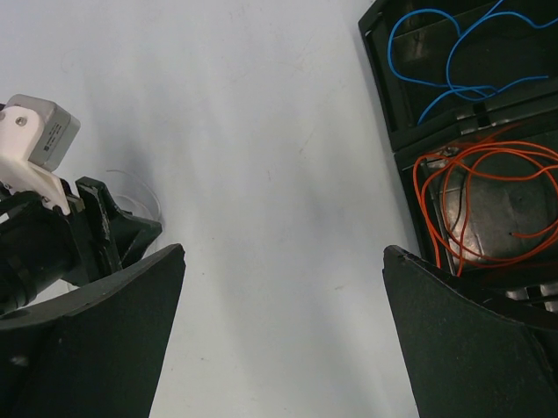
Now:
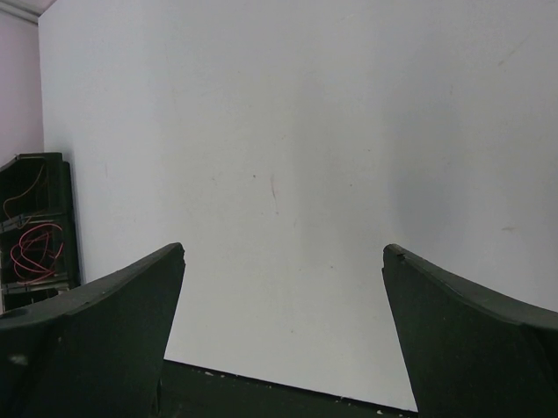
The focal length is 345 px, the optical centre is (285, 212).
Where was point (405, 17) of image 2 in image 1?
[219, 119]
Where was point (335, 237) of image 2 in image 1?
[199, 329]
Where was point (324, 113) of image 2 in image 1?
[165, 210]
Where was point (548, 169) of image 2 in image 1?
[354, 233]
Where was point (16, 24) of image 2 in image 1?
out of view
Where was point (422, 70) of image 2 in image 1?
[242, 163]
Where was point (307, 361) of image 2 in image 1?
out of view
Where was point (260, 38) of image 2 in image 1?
[89, 144]
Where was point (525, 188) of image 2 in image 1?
[343, 252]
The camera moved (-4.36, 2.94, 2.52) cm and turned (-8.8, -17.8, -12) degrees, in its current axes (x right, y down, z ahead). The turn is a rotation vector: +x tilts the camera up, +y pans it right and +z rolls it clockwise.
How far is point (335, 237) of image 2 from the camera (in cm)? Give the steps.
Same point in image 1: (199, 329)
Lens distortion: small
With the camera's turn undone = (199, 329) rotated by (8.8, 17.8, 12) degrees = (293, 261)
Parallax in x = 293 - 335 = -42 px
Pixels from centre = 293 - 285 = 8 px
Depth = (focal length * move right - pixels from centre * move ahead) / parallax = (345 * (-4.36) - 8 * 2.52) / (-42) = (-1504.2 - 20.16) / (-42) = -1524.36 / (-42) = 36.3 cm
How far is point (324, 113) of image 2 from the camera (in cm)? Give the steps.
Same point in image 1: (165, 210)
Lens distortion: small
With the camera's turn undone = (165, 210) rotated by (8.8, 17.8, 12) degrees = (283, 145)
Parallax in x = 283 - 324 = -41 px
Pixels from centre = 283 - 285 = -2 px
Depth = (focal length * move right - pixels from centre * move ahead) / parallax = (345 * (-4.36) - (-2) * 2.52) / (-41) = (-1504.2 - (-5.04)) / (-41) = -1499.16 / (-41) = 36.6 cm
